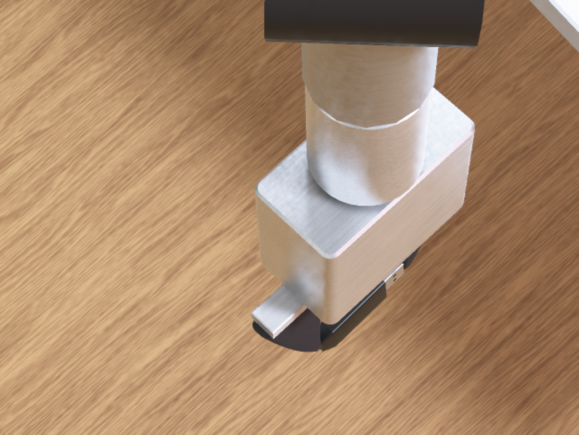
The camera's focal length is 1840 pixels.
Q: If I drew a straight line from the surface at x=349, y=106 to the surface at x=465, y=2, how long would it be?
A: Estimated: 7.7 cm.
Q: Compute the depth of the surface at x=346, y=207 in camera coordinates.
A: The surface at x=346, y=207 sits about 64.5 cm away.
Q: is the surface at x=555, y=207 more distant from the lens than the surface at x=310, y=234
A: yes
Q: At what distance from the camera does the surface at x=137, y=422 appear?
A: The depth is 166.3 cm.
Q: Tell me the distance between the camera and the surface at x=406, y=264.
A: 77.9 cm or so.
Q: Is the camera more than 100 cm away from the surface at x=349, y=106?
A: no
